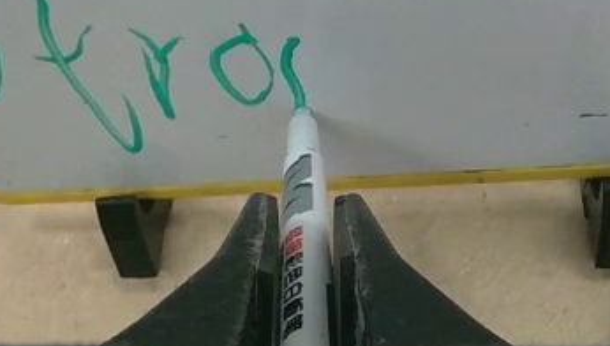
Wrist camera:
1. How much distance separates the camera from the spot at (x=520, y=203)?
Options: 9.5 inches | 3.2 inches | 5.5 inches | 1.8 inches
9.5 inches
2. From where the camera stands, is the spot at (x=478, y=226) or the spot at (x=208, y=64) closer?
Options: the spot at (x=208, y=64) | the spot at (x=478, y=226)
the spot at (x=208, y=64)
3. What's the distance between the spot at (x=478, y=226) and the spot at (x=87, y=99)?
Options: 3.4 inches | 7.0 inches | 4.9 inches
4.9 inches
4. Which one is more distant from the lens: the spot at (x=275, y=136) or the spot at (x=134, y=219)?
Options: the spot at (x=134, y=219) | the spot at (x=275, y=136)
the spot at (x=134, y=219)
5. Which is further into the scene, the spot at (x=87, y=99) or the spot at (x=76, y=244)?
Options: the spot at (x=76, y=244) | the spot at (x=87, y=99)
the spot at (x=76, y=244)
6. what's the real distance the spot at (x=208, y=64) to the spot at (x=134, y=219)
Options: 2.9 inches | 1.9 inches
2.9 inches
